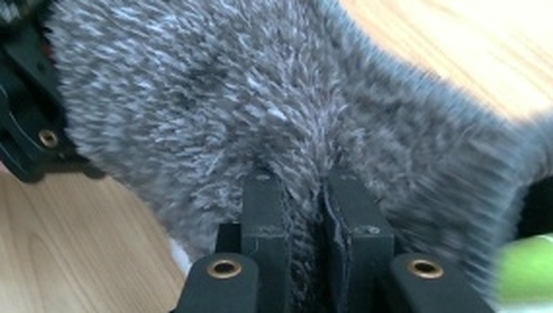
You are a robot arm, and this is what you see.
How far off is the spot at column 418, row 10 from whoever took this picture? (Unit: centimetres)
34.5cm

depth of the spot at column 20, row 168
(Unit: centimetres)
12.7cm

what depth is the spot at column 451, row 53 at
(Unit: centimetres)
32.2cm

